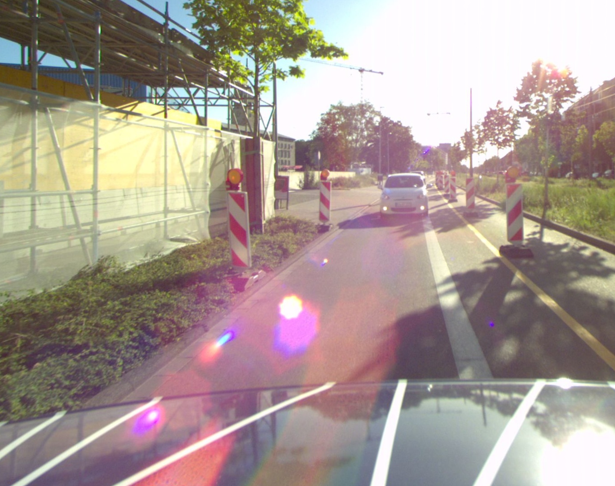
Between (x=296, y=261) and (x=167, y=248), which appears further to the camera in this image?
(x=296, y=261)

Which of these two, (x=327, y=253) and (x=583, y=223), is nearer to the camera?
(x=327, y=253)

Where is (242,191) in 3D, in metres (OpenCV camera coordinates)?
(-1.23, -1.12, 9.03)

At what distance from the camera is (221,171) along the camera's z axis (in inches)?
332

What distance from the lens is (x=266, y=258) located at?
746cm

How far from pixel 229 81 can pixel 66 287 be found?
217 inches

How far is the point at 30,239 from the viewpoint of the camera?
477 centimetres

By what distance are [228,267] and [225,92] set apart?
572 cm

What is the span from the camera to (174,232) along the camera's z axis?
7134 millimetres

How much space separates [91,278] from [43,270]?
623 millimetres

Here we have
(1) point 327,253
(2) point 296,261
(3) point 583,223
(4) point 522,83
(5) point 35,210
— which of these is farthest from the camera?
(4) point 522,83

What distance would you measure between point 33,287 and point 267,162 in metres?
6.46

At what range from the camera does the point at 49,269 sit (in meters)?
5.01

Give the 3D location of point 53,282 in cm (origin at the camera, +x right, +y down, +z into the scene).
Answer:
(-268, 37, 546)

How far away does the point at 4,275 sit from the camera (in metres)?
4.66

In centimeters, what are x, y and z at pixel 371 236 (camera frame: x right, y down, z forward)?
(173, -18, 1062)

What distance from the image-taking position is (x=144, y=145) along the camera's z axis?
6210 mm

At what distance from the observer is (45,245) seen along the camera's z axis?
526cm

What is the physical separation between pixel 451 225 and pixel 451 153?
187 feet

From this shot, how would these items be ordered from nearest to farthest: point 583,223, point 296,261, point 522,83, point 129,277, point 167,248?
point 129,277
point 167,248
point 296,261
point 583,223
point 522,83

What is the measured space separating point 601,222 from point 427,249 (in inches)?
202

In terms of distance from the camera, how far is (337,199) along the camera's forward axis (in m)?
22.6

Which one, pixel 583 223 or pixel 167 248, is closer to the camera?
pixel 167 248
